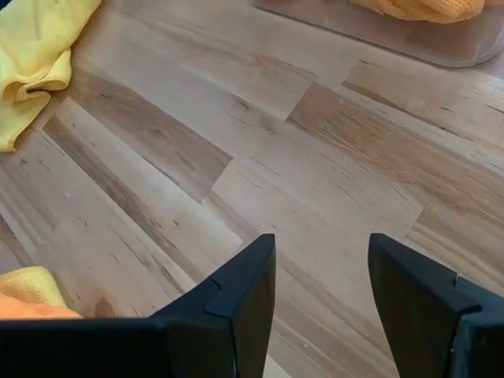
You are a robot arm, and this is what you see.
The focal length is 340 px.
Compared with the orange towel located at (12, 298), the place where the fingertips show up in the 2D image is higher.
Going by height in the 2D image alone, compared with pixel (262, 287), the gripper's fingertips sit higher.
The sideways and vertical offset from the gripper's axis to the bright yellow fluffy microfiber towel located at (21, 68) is 30 cm left and 5 cm up.
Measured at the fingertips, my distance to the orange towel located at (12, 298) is 26 cm.
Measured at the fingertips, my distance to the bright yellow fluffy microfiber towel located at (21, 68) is 42 cm.
